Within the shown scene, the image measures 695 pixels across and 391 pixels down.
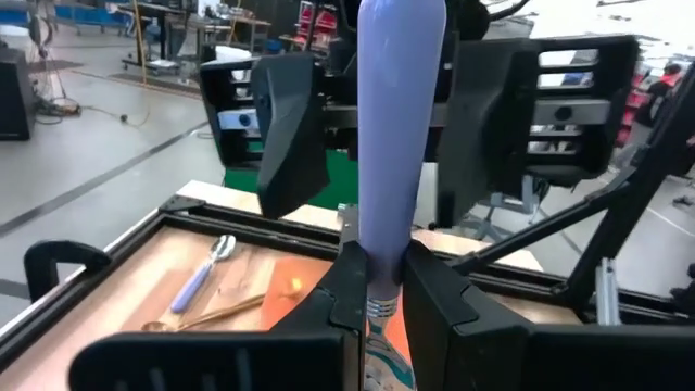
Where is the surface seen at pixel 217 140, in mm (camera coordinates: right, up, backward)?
(-69, 30, -185)

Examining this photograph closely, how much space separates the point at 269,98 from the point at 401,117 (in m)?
0.093

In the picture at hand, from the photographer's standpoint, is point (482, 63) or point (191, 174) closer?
point (482, 63)

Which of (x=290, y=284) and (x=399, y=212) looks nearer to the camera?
(x=399, y=212)

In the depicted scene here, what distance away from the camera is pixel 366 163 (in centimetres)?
8.5

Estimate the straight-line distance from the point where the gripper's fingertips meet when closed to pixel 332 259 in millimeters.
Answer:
504

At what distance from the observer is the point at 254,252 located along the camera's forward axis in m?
0.589

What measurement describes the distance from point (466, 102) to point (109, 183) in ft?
9.297

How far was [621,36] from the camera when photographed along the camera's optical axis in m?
0.131

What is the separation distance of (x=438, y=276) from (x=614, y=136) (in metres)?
0.117

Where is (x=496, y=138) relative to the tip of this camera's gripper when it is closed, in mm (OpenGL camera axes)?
(46, 42, -24)

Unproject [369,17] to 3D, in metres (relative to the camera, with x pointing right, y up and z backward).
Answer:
(0.004, 0.035, -0.068)

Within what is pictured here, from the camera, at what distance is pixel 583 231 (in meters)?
3.151

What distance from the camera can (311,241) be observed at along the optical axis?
2.053ft

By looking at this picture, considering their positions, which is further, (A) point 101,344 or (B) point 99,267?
(B) point 99,267

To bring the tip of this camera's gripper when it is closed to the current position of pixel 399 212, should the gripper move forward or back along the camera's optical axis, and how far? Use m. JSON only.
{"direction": "back", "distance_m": 0.019}

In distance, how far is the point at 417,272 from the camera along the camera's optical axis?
83 mm

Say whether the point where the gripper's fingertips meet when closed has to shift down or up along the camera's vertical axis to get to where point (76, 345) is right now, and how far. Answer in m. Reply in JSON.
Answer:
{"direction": "down", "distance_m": 0.140}

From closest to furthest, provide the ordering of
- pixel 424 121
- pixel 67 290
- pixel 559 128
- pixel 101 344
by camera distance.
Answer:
pixel 101 344
pixel 424 121
pixel 559 128
pixel 67 290

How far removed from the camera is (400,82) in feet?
0.236

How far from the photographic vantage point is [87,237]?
184.6cm

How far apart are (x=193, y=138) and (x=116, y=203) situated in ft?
4.617

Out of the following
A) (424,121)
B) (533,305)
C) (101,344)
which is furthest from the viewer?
(533,305)

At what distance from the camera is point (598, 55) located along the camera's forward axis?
0.138 m

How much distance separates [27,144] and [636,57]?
3607 millimetres

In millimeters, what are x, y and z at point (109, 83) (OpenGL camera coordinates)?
(-3187, 1526, -4610)

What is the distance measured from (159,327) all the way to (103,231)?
74.31 inches
